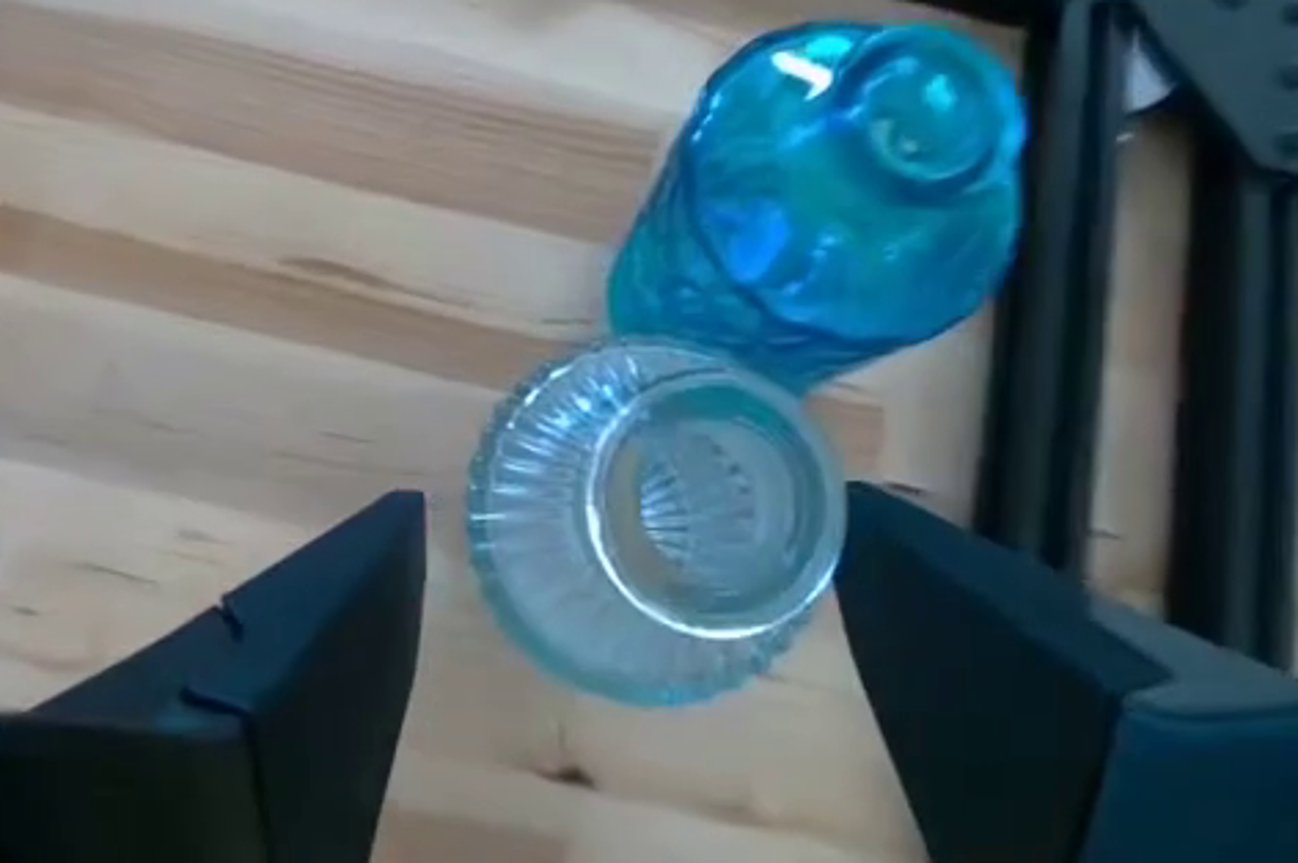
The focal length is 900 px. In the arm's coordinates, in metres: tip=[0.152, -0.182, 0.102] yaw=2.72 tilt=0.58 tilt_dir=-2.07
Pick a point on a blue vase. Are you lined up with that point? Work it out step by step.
Blue vase: pixel (826, 223)
Where the gripper would land: (568, 547)
Offset right in the image: about 0.038 m
Offset up in the image: about 0.051 m
Image right, in the arm's axes = (cos(yaw), sin(yaw)) = (cos(2.72), sin(2.72)) = (-0.912, 0.409)
Image up, in the arm's axes = (-sin(yaw), cos(yaw)) = (-0.409, -0.912)
Move = offset right * image right + offset up * image up = 0.038 * (-0.912, 0.409) + 0.051 * (-0.409, -0.912) = (-0.056, -0.031) m
New position = tip + move = (0.152, -0.182) + (-0.056, -0.031) = (0.096, -0.213) m
Length of the move = sqrt((-0.056)^2 + (-0.031)^2) = 0.064 m
Lined up (within 0.02 m)? 0.064 >= 0.02, so no
